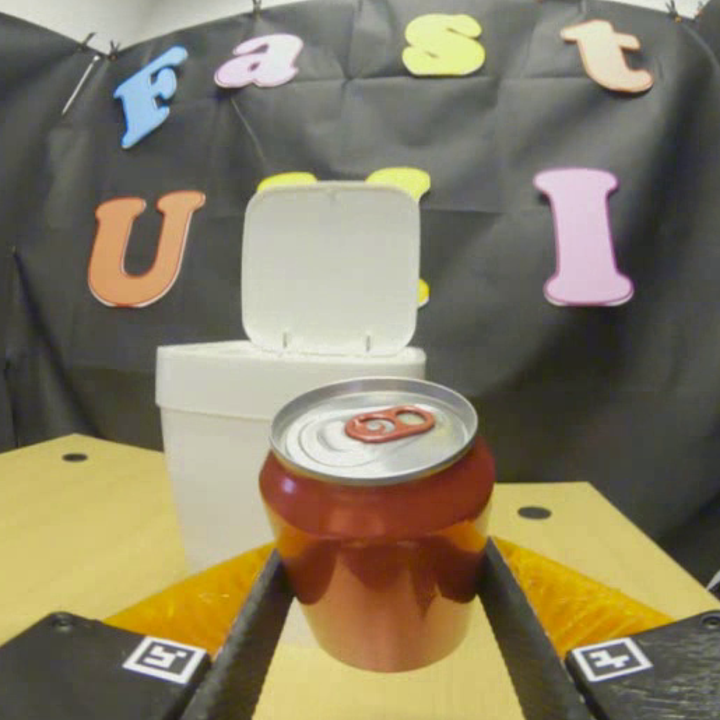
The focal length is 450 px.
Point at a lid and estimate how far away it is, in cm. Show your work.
Position in the image: (333, 232)
Edge pixels: (241, 264), (417, 271)
Apparent size = sqrt((417 - 241)^2 + (271 - 264)^2) = 176 px
Real size: about 19.3 cm
Distance from the camera = focal length * real size / apparent size = 450 * 19.3 / 176 = 49.3 cm
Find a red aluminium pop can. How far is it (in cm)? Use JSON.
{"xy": [376, 470], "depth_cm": 9.4}
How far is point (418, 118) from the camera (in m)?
0.823
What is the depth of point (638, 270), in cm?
73.2
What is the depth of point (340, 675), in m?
0.281
